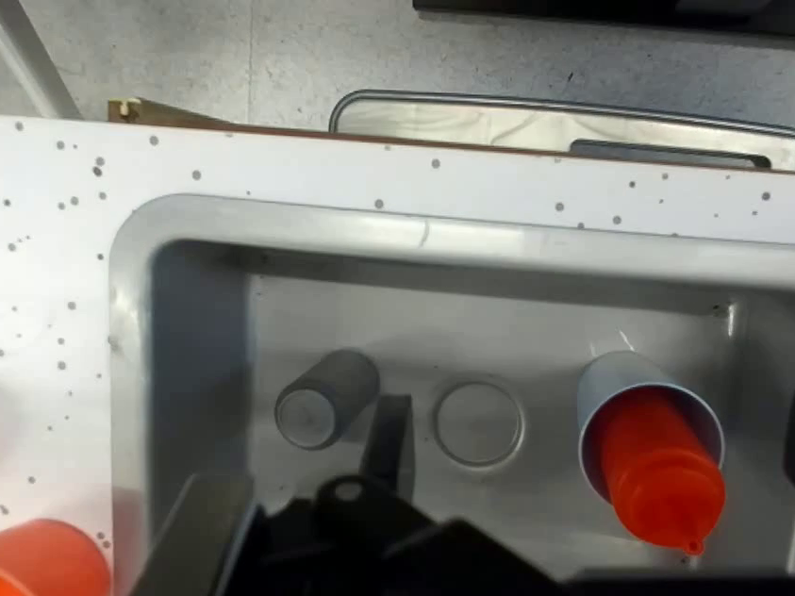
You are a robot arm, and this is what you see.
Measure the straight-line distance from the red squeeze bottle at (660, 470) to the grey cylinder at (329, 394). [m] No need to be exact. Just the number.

0.12

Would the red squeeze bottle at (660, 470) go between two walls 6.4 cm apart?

yes

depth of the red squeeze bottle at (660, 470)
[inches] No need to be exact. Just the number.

8

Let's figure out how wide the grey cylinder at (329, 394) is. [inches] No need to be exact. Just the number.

1

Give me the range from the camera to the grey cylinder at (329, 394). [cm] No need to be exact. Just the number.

26

